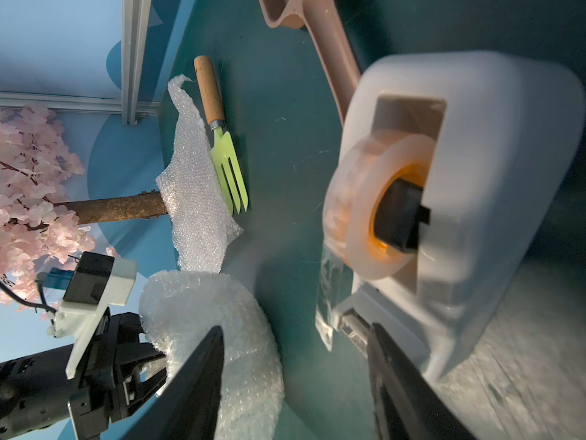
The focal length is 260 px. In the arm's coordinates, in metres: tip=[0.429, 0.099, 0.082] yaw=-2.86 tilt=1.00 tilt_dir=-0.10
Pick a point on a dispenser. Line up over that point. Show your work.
Dispenser: pixel (478, 182)
Where the gripper would land: (354, 318)
Offset right in the picture: about 0.044 m
Offset up in the picture: about 0.059 m
Picture right, in the arm's axes = (cos(yaw), sin(yaw)) = (cos(-2.86), sin(-2.86)) = (-0.961, -0.278)
Picture up, in the arm's axes = (-sin(yaw), cos(yaw)) = (0.278, -0.961)
Move = offset right * picture right + offset up * picture up = 0.044 * (-0.961, -0.278) + 0.059 * (0.278, -0.961) = (-0.026, -0.069) m
New position = tip + move = (0.429, 0.099) + (-0.026, -0.069) = (0.403, 0.030) m
Distance to move = sqrt((-0.026)^2 + (-0.069)^2) = 0.074 m
Lined up to begin with (within 0.02 m)? 0.074 >= 0.02, so no
